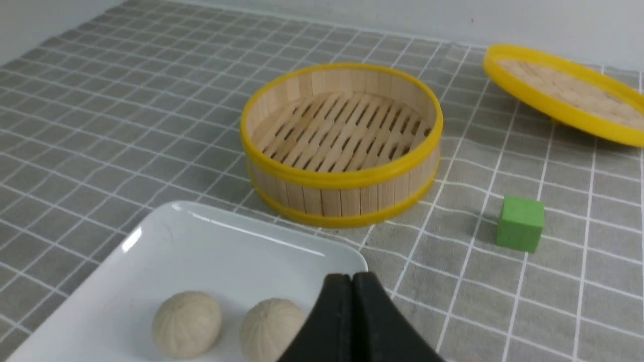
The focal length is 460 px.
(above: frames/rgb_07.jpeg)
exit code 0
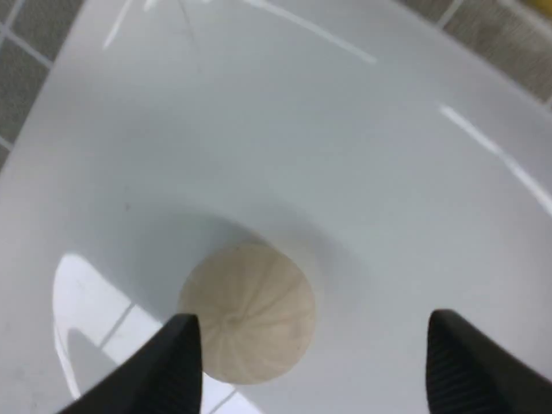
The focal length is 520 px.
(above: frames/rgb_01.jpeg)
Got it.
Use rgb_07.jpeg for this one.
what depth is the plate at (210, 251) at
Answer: 441 mm.
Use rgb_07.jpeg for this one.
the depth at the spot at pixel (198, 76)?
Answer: 732 mm.
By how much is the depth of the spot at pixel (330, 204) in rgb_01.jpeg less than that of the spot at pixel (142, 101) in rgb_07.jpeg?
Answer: 482 mm.
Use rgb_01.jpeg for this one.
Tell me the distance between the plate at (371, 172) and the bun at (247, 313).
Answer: 71 mm.
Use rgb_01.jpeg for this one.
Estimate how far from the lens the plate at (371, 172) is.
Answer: 199 mm.
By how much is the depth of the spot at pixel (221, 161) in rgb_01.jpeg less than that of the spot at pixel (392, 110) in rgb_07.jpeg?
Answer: 367 mm.
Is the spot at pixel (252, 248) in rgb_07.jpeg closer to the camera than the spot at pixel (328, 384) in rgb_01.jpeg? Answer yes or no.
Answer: No.
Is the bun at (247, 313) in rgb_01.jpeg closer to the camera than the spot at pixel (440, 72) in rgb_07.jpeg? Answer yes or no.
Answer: Yes.
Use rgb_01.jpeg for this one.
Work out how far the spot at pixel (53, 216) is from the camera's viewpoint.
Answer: 223 mm.
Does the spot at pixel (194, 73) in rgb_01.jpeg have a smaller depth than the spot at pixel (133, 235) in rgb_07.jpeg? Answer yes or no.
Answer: Yes.
